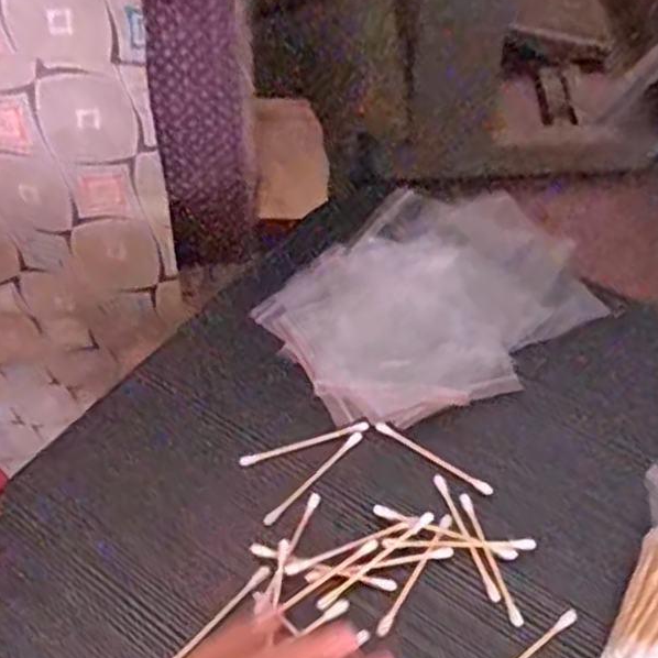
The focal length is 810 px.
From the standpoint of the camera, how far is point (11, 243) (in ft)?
1.972

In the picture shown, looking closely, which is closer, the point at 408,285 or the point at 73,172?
the point at 408,285

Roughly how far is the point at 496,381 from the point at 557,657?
5.96 inches

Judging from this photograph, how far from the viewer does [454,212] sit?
535 millimetres

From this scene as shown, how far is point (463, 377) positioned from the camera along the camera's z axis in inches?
17.43

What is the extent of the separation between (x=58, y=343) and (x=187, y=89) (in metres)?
0.272

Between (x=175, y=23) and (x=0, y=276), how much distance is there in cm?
23.7

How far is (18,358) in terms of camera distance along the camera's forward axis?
71.9 centimetres

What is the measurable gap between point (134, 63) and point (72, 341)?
280 millimetres

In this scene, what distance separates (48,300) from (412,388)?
0.356 metres

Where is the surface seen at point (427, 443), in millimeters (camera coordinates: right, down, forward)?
(51, 61, 418)

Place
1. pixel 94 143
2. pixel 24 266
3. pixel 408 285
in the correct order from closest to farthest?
pixel 408 285
pixel 94 143
pixel 24 266

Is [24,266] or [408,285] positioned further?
[24,266]

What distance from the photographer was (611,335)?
46.2 centimetres

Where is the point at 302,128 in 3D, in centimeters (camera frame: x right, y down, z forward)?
(-2.3, -15.9, 68.9)

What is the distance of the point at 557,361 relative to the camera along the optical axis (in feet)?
1.472

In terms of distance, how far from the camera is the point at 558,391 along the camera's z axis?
0.436 metres

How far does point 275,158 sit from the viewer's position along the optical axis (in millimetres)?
685

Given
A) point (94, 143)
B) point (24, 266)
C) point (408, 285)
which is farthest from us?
point (24, 266)

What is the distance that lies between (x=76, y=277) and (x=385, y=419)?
323mm

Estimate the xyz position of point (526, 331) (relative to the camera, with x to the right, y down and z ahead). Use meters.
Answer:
(0.110, 0.003, 0.461)

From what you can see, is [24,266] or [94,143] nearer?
[94,143]

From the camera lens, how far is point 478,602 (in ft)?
1.182
